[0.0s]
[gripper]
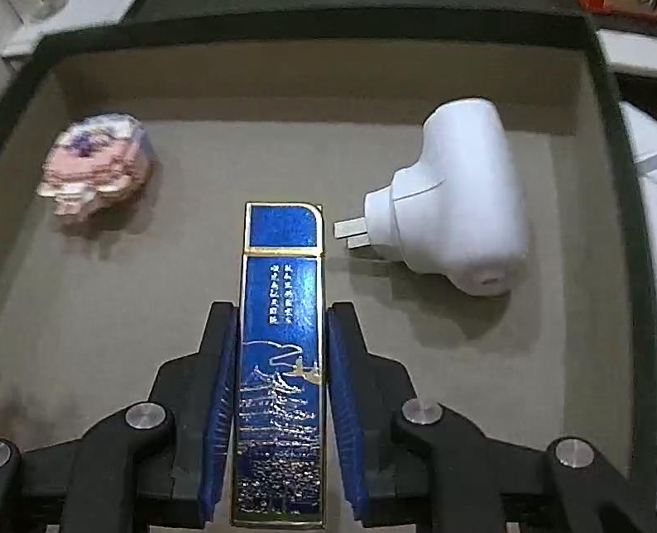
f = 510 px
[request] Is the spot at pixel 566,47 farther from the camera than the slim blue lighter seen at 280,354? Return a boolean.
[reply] true
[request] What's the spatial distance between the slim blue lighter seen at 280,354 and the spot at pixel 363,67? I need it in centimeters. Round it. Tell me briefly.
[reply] About 16 cm, straight-line.
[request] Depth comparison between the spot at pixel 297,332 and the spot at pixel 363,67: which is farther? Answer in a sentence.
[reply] The spot at pixel 363,67 is further.
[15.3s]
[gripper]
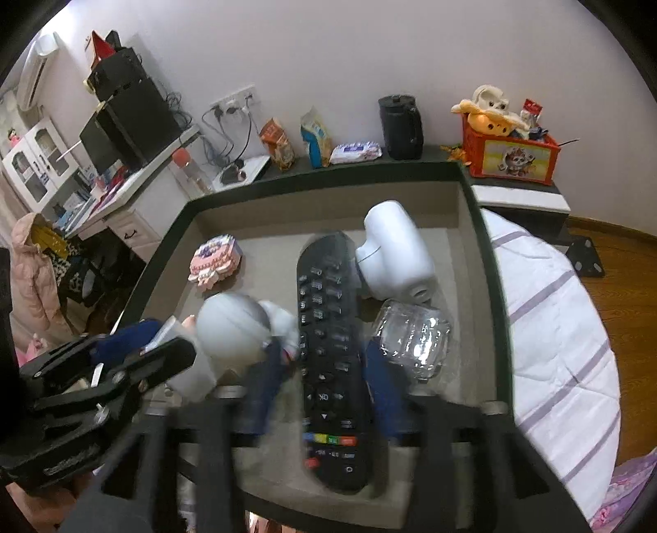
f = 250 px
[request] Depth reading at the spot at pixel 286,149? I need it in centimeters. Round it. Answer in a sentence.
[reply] The camera is 94 cm from the spot at pixel 286,149.
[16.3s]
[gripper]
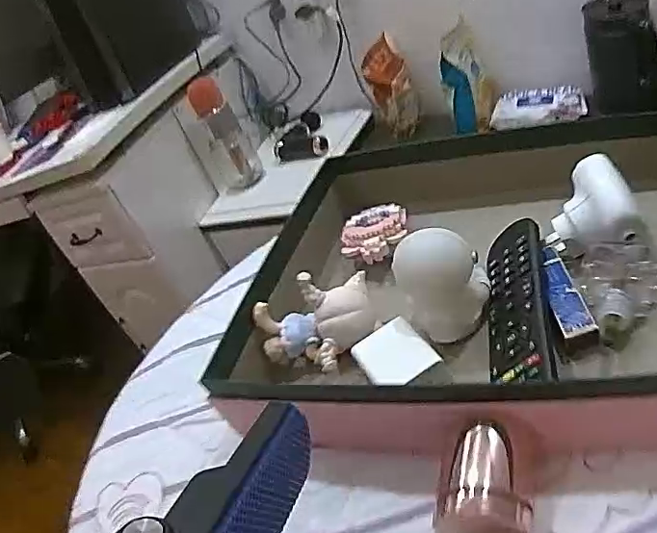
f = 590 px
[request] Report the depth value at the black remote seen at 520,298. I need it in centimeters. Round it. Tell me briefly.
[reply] About 33 cm.
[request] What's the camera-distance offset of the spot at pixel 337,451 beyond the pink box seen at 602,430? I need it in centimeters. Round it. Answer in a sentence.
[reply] The spot at pixel 337,451 is 9 cm farther back.
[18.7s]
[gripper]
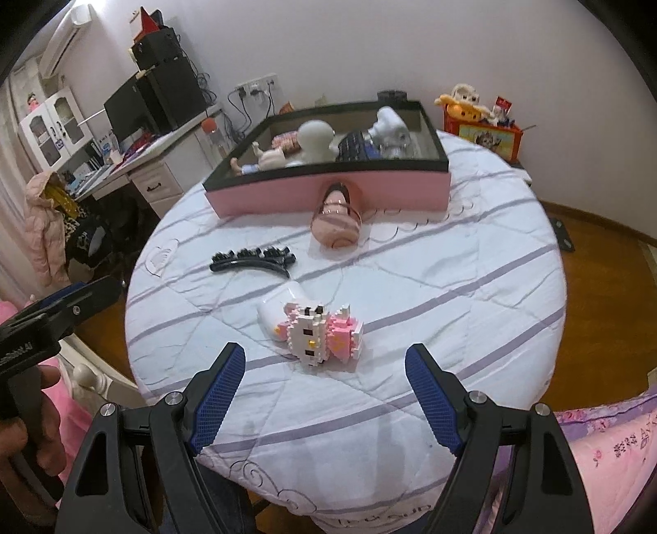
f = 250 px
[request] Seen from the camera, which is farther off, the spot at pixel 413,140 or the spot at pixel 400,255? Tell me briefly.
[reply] The spot at pixel 413,140, by depth.
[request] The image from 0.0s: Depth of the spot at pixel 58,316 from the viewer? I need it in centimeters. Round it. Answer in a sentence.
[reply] The spot at pixel 58,316 sits about 21 cm away.
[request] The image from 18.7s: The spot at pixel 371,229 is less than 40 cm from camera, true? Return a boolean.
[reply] true
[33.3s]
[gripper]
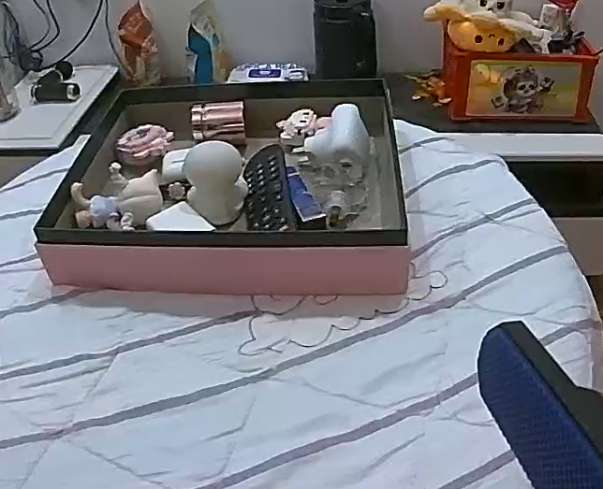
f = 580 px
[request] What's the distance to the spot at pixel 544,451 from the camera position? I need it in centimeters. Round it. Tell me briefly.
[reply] Estimated at 9 cm.
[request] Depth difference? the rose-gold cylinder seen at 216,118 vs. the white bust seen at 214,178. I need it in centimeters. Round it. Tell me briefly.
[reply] Close to 9 cm.
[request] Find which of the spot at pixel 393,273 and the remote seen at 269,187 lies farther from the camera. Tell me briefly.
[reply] Probably the remote seen at 269,187.
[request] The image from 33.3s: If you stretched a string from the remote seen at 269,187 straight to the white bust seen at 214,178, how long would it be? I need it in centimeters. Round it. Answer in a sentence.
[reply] I get 5 cm.
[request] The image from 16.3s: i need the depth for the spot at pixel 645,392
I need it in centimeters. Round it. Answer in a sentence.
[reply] I'd say 23 cm.
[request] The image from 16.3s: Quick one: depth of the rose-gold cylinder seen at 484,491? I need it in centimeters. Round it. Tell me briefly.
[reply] Somewhere near 24 cm.
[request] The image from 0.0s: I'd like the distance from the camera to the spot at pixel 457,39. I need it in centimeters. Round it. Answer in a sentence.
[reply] It's about 20 cm away.
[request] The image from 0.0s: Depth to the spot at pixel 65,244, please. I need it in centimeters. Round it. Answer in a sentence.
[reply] The spot at pixel 65,244 sits about 23 cm away.
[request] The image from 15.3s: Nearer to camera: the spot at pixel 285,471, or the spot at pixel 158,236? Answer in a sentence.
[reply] The spot at pixel 285,471 is nearer.
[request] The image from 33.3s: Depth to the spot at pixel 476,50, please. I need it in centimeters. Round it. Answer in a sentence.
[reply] It's 108 cm away.
